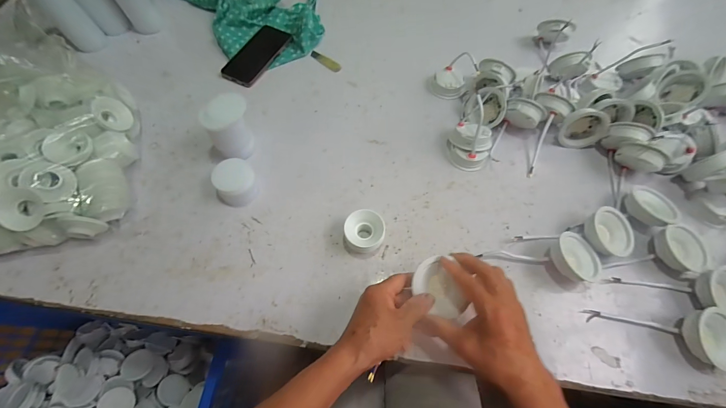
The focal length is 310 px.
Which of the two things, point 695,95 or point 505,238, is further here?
point 695,95

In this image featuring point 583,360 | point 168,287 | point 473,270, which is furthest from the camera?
point 168,287

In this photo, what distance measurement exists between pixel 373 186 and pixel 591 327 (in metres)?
0.361

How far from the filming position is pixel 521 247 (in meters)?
0.459

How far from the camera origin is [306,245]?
1.534ft

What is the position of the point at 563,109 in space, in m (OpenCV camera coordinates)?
(0.340, -0.161, 0.518)

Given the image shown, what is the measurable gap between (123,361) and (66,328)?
0.330 m

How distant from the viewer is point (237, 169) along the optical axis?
49.6cm

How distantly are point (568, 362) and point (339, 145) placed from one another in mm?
461

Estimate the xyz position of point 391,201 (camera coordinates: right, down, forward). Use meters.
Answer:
(0.046, -0.004, 0.497)

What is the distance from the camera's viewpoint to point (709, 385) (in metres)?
0.376

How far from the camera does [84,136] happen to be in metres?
0.458

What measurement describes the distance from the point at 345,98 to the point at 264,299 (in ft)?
1.308

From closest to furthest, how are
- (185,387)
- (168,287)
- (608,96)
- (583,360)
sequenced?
(583,360) → (168,287) → (608,96) → (185,387)

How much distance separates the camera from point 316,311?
0.420 metres

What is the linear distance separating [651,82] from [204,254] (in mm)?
802

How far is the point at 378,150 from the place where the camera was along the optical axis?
54.6 centimetres

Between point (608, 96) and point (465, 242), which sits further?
point (608, 96)

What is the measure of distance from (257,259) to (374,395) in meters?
0.272

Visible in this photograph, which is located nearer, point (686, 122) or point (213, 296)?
point (213, 296)

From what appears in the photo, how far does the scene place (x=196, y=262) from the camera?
453 millimetres

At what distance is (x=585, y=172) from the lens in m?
0.524

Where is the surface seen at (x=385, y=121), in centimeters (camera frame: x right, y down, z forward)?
(4.3, -15.6, 57.5)
